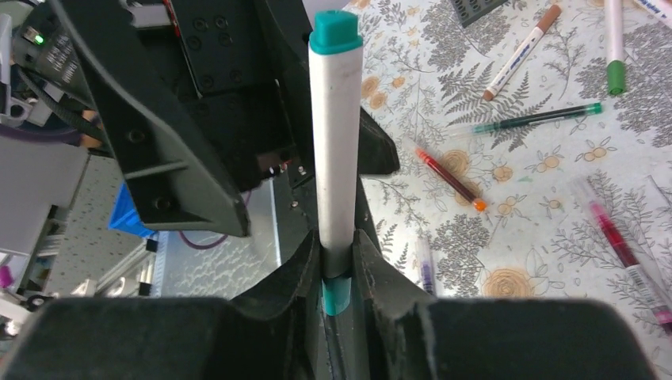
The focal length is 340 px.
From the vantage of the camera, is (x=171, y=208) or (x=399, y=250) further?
(x=399, y=250)

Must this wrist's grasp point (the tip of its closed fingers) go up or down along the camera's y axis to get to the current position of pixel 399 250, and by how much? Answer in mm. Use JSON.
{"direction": "down", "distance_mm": 45}

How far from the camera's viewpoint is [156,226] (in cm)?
14.1

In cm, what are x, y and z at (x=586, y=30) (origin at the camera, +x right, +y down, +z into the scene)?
(25.5, -16.8, 34.9)

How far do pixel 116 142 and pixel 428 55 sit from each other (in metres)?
0.440

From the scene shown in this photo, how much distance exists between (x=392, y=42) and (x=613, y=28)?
0.293m

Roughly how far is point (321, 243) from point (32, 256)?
241.5 cm

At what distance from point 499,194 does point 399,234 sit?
115mm

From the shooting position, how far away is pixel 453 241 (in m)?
0.350

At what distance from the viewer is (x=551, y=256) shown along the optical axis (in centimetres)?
29.0

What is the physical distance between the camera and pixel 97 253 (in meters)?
2.072

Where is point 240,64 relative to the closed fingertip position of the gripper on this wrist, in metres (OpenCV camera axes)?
(-0.048, -0.082, 0.019)

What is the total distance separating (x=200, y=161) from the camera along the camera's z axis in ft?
0.340

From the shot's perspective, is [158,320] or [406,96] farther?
[406,96]

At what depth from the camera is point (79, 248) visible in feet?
6.630

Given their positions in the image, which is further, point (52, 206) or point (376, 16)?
point (52, 206)

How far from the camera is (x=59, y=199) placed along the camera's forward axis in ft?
6.801

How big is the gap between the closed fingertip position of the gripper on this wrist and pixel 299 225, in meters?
0.359

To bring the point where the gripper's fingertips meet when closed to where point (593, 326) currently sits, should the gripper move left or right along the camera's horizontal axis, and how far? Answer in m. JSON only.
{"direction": "right", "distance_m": 0.024}

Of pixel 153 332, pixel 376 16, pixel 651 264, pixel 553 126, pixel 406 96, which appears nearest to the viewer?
pixel 153 332

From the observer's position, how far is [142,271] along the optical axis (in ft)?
2.575

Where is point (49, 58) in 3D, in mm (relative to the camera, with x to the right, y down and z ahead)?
(-159, -75, 186)

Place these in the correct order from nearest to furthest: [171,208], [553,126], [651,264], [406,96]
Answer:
[171,208] → [651,264] → [553,126] → [406,96]

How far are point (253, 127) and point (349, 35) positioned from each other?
109 millimetres

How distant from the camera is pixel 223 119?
0.167m

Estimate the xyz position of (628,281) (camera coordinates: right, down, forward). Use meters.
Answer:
(0.216, 0.065, 0.253)

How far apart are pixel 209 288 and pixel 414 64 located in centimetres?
49.2
